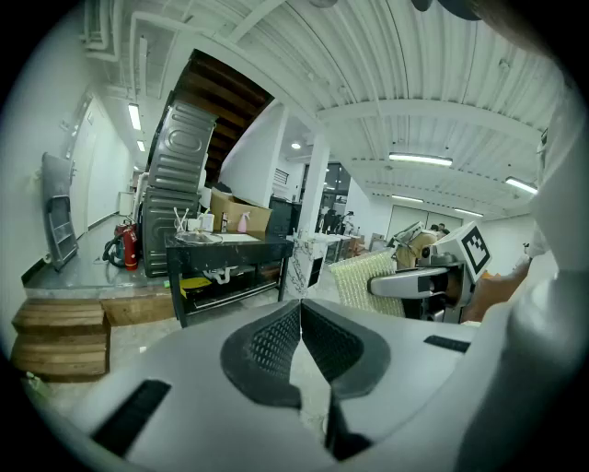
* **3D dist the spot at pixel column 353, row 184 to the spot at pixel column 324, row 279:** 4.13 m.
* **true distance the spot at pixel column 370, row 215 to the spot at pixel column 341, row 112:** 4.74 m.
* **true distance the spot at pixel column 226, row 181 to the spot at pixel column 317, row 214:** 1.89 m.
* **sensor-to-spot at pixel column 370, row 215 distance:** 5.55 m.
* **closer one (the spot at pixel column 324, row 279, the spot at pixel column 306, row 113):** The spot at pixel column 306, row 113.
* **depth to the spot at pixel column 341, row 112:** 1.68 m.
* **depth of the spot at pixel column 353, row 184:** 5.07 m.
* **the spot at pixel column 317, row 214 camera distance:** 2.48 m.
